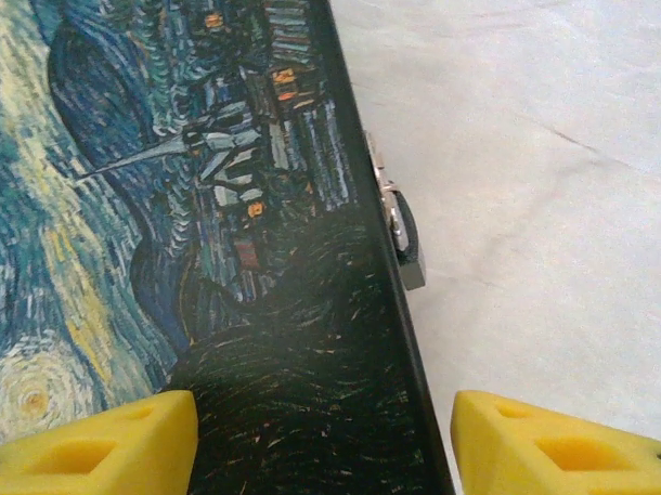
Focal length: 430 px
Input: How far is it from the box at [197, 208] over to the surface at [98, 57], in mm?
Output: 40 millimetres.
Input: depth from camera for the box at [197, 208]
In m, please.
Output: 0.089 metres.
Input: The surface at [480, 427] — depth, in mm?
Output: 78 millimetres.
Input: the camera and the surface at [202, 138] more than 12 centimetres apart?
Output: No.
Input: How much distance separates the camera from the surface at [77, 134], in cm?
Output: 9.1 centimetres.
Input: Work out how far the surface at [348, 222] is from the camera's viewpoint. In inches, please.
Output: 3.3 inches.
